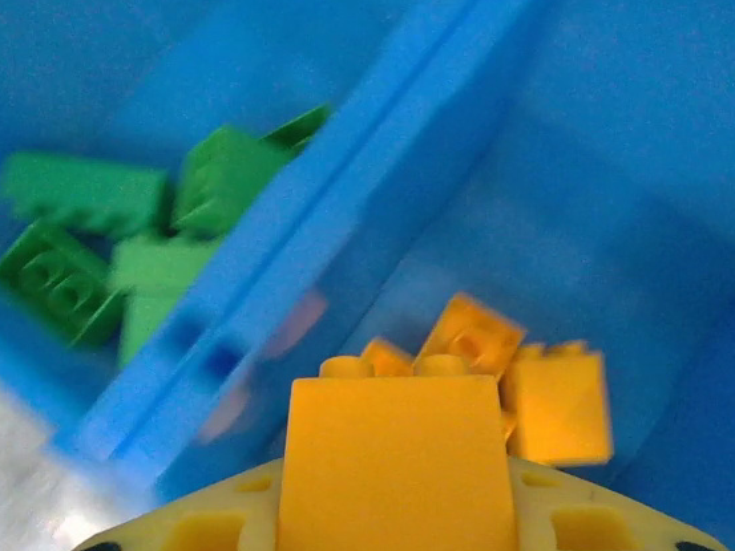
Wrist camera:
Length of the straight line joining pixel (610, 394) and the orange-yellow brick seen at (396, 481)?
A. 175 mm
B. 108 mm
A. 175 mm
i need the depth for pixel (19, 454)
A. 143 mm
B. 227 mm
B. 227 mm
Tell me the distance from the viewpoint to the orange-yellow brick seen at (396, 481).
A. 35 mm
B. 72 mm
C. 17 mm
B. 72 mm
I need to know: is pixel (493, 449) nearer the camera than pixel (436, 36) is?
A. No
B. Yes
B. Yes
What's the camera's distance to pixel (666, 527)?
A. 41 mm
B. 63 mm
B. 63 mm
